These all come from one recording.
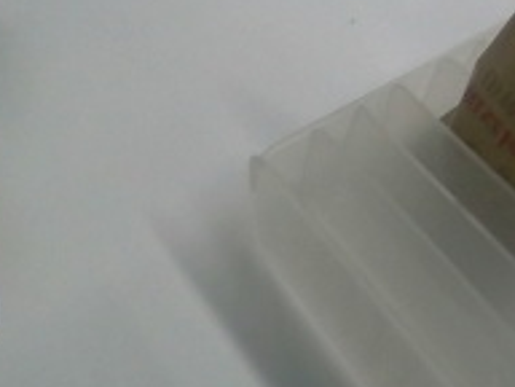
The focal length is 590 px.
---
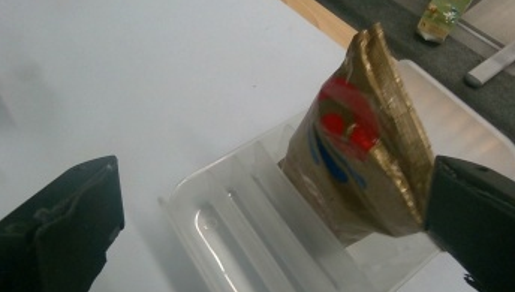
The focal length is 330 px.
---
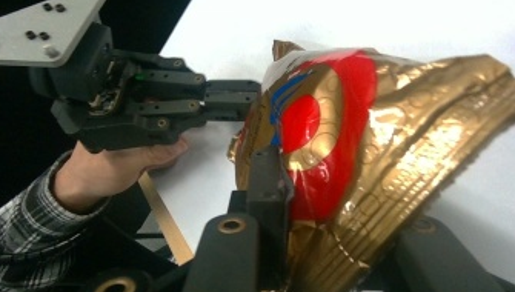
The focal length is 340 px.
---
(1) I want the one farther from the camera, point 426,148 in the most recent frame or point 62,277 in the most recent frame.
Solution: point 62,277 in the most recent frame
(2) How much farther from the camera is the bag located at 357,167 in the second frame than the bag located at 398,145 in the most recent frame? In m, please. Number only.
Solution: 0.094
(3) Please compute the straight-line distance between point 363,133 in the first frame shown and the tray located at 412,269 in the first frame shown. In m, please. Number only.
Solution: 0.071
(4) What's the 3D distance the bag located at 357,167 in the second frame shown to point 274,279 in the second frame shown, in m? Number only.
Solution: 0.154
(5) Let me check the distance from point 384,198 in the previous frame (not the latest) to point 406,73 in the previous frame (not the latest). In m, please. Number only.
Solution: 0.178
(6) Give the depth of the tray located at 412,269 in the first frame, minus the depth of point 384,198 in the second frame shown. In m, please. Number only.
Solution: 0.140
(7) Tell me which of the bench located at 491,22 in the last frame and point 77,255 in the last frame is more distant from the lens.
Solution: point 77,255 in the last frame
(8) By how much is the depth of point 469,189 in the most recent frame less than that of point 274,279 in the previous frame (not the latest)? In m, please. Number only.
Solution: 0.146
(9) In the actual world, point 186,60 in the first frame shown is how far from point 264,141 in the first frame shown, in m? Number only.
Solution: 0.077
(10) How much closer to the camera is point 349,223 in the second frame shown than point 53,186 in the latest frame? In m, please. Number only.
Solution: 0.141
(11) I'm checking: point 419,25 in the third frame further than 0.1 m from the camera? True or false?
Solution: True
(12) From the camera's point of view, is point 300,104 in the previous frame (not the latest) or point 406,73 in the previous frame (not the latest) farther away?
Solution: point 300,104 in the previous frame (not the latest)
